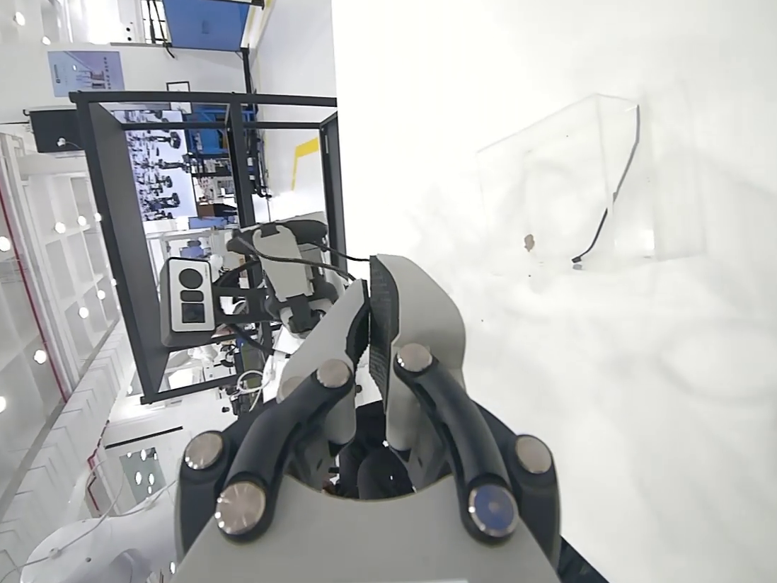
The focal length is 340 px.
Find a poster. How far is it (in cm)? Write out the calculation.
Position in the image: (74, 69)
Edges: (52, 74), (121, 66)
Span in the image = √((121 − 52)² + (74 − 66)²) = 69 px
Physical span ≈ 64.8 cm
Distance = focal length × physical span / span in the image = 340 × 64.8 / 69 = 319.3 cm
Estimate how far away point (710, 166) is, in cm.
15.7
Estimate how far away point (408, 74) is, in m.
0.39
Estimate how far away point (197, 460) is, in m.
0.07
